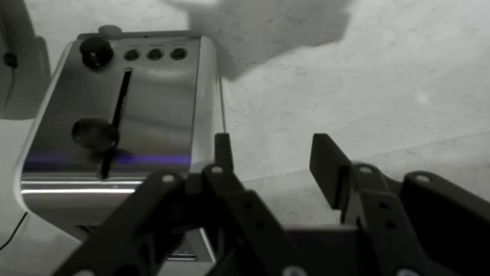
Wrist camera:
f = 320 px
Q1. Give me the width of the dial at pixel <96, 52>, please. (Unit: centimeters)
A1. 2.8 cm

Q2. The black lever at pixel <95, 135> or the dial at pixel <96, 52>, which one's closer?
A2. the black lever

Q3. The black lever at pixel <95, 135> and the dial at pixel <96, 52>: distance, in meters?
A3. 0.099 m

